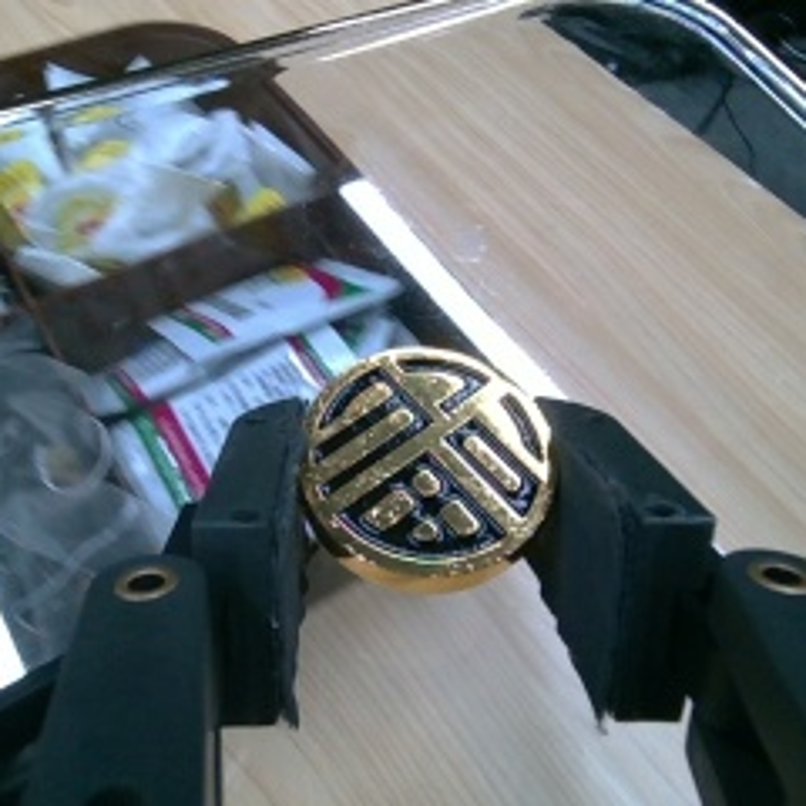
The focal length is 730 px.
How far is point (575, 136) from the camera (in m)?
0.40
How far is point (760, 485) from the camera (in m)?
0.29
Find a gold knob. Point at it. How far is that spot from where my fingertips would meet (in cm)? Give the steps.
Where the fingertips would meet: pixel (412, 445), depth ≈ 11.2 cm
Gold knob: pixel (428, 468), depth ≈ 9.0 cm
Forward = object depth - fingertip depth = 9.0 - 11.2 = -2.2 cm
Right of the fingertips ≈ 0.0 cm
Down from the fingertips ≈ 0.2 cm
Total distance = sqrt(forward^2 + right^2 + down^2) = sqrt((-2.2)^2 + 0.0^2 + 0.2^2) = 2.2 cm
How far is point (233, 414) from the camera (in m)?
0.23
